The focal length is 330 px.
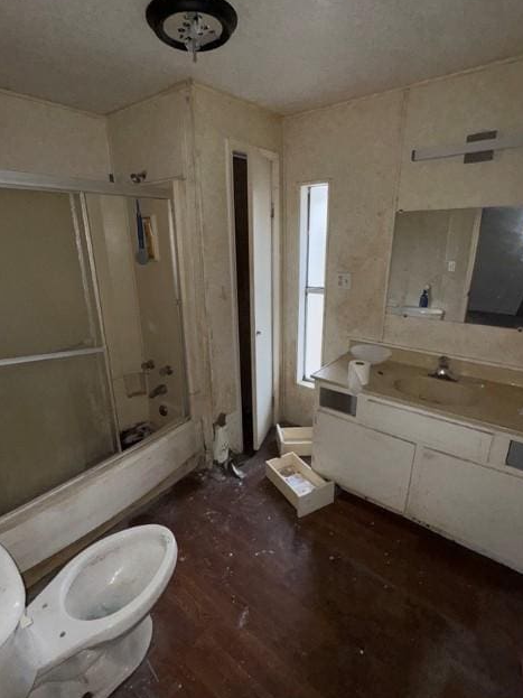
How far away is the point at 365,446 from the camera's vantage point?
1.88 metres

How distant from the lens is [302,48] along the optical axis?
4.54 feet

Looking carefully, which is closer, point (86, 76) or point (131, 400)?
point (86, 76)

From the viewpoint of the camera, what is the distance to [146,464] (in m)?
1.96

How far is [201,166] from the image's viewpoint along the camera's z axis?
1788 mm

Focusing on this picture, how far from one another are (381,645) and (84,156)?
2944mm

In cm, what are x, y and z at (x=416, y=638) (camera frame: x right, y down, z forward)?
(62, 117, 139)

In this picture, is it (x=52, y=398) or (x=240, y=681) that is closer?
(x=240, y=681)

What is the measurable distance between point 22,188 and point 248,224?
1203 mm

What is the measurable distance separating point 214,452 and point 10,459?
1152 millimetres

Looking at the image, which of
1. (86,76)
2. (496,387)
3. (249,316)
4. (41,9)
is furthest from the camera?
(249,316)

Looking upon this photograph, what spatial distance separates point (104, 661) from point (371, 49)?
266cm

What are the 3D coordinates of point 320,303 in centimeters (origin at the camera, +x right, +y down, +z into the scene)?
(44, -35, 250)

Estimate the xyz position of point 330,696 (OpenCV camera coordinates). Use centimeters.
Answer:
(24, 123, 121)

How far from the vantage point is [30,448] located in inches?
67.8

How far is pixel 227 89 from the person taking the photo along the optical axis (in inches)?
69.2

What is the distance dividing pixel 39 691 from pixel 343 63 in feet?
8.86

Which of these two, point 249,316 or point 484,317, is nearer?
point 484,317

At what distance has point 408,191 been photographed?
1908 millimetres

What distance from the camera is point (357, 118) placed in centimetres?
195

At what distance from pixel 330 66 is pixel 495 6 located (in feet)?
2.10

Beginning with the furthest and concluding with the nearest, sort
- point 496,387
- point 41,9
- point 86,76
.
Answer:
1. point 496,387
2. point 86,76
3. point 41,9

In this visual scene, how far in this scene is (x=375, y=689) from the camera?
1231mm
